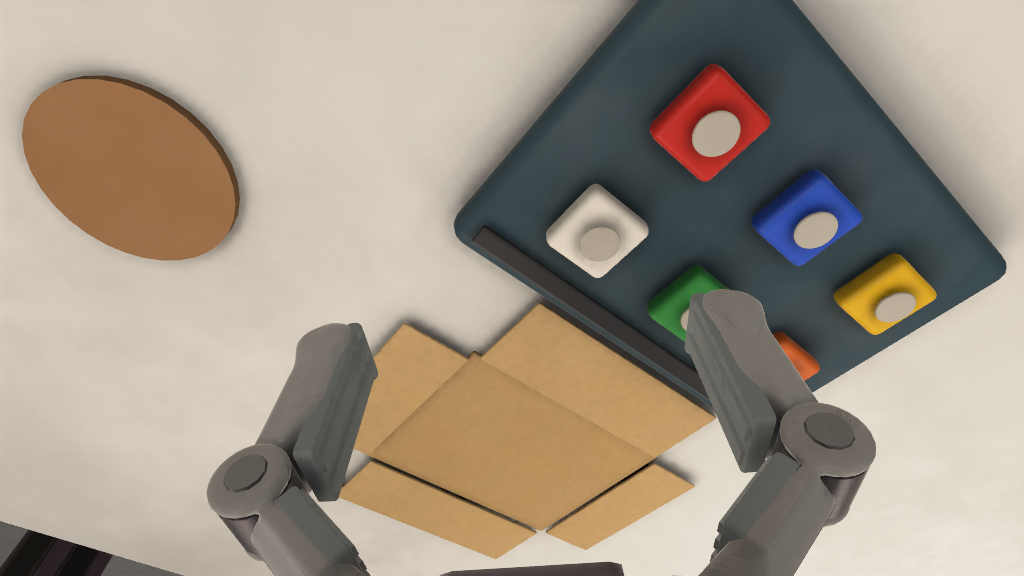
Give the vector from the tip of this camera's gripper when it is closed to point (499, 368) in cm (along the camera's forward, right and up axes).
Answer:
(23.7, -1.1, -4.4)

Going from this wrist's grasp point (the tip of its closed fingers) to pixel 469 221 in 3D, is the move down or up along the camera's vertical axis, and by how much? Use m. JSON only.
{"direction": "up", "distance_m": 0.044}

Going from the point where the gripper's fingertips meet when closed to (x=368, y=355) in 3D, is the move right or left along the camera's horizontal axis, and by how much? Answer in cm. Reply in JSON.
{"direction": "left", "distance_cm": 3.5}

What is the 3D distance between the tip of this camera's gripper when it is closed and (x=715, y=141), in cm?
15.5

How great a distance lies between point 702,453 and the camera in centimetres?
42.5

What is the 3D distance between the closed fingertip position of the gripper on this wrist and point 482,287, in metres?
0.208

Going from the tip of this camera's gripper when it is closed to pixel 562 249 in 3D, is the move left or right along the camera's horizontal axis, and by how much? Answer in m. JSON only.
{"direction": "right", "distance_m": 0.022}

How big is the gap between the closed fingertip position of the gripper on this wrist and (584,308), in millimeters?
186

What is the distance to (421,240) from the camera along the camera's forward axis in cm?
30.6

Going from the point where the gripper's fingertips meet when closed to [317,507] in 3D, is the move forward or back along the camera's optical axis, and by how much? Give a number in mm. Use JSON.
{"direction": "back", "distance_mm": 36}

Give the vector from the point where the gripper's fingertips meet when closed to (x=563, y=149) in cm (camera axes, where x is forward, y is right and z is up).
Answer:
(13.0, 2.1, 7.4)

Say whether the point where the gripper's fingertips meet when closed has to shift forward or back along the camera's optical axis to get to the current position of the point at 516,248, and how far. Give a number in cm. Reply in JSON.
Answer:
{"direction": "forward", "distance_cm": 15.9}

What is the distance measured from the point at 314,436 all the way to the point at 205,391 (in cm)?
34.2

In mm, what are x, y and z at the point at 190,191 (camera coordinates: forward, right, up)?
(280, -167, 50)

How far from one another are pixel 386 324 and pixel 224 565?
367mm

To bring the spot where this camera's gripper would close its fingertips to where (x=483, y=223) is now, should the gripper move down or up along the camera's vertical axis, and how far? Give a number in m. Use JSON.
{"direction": "up", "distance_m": 0.043}

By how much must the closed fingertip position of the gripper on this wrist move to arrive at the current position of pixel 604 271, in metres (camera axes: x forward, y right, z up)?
(0.155, 0.044, 0.018)

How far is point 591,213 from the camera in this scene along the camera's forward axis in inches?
10.02

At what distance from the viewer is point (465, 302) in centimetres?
33.3

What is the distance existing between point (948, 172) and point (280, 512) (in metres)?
0.346
